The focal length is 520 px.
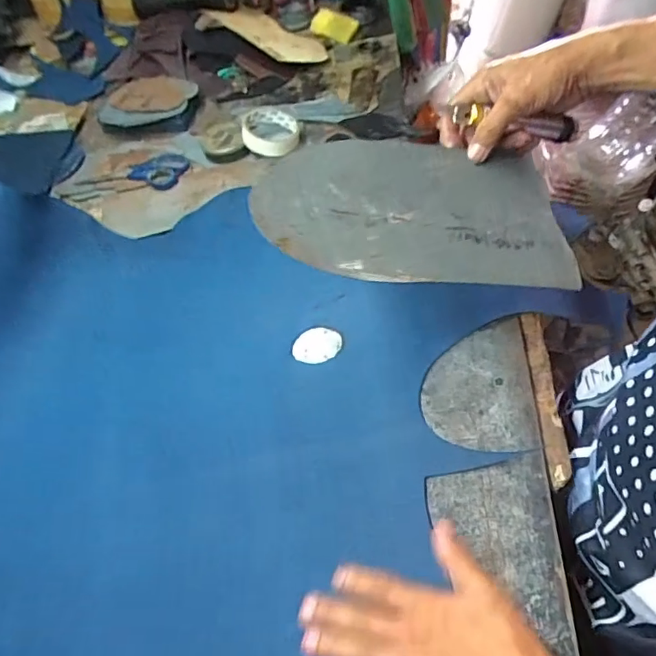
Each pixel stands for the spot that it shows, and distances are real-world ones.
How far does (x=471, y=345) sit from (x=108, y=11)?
1.04 metres

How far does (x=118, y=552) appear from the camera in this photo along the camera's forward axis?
0.46 meters

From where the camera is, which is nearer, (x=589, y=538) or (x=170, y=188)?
(x=589, y=538)

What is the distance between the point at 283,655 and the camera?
1.303ft

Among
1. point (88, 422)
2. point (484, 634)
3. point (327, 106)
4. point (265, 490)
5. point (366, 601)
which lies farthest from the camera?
point (327, 106)

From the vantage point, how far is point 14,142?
85.4 cm

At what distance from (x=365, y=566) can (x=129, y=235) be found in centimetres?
51.1

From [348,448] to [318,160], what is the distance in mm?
262

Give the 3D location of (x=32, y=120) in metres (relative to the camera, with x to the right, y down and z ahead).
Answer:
(-0.513, -0.360, 0.900)

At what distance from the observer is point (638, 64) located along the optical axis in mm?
421

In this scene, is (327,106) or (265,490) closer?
(265,490)

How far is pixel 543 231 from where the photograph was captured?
0.47m

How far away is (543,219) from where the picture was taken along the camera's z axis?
0.48 metres

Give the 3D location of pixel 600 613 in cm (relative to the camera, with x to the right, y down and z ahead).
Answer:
(22.3, 23.4, 42.6)

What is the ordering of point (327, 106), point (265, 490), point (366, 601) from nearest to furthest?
point (366, 601), point (265, 490), point (327, 106)

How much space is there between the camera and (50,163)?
0.83m

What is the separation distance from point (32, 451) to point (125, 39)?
86.6 cm

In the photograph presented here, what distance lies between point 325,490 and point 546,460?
19.5 cm

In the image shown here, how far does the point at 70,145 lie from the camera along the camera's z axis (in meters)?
0.84

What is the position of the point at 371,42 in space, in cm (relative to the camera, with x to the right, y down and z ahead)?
(8.2, -53.6, 97.5)

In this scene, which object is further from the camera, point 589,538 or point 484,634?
point 589,538

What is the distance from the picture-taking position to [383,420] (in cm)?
49.9

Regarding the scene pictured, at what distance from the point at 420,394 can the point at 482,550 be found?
14.5 centimetres
